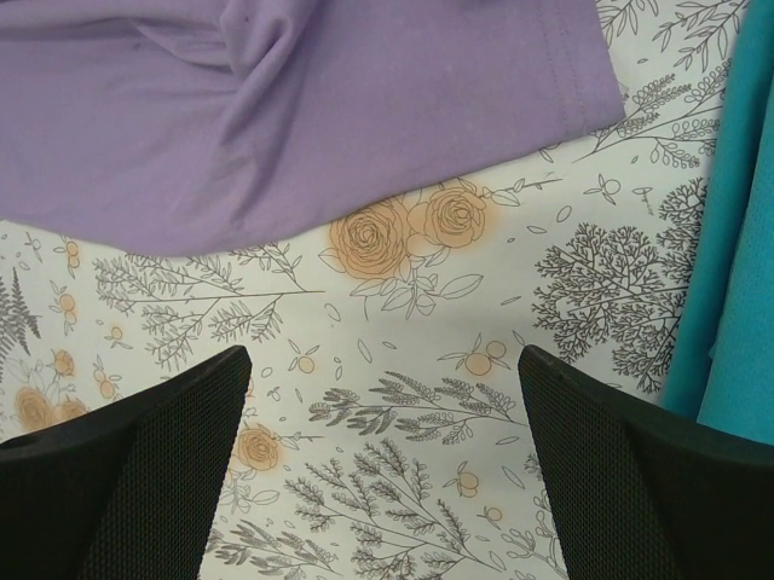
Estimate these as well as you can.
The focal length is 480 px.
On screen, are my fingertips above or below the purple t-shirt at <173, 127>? below
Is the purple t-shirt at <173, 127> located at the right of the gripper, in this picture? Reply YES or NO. NO
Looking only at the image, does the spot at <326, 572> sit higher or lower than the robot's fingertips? lower
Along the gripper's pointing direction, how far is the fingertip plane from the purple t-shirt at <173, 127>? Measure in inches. 5.6 in
